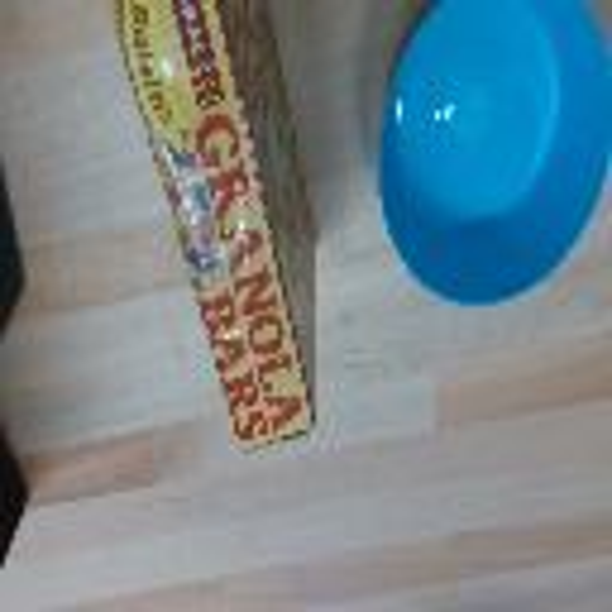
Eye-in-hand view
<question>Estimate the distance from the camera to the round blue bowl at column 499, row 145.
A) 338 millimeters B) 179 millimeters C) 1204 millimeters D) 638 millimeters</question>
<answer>A</answer>
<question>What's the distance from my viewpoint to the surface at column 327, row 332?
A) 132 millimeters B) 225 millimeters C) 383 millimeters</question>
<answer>C</answer>
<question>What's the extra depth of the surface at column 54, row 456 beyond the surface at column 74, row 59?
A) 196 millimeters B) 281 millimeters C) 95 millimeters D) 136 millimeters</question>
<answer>C</answer>
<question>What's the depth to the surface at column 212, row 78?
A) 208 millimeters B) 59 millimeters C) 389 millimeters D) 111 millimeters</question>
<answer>A</answer>
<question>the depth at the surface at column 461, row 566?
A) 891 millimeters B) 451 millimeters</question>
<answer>B</answer>
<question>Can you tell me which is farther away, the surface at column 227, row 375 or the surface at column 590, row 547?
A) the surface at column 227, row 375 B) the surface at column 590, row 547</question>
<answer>B</answer>
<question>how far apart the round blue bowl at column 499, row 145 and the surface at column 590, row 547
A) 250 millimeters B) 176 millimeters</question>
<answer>A</answer>
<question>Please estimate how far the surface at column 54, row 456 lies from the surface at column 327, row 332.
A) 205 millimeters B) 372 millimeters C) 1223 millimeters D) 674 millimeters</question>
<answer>A</answer>
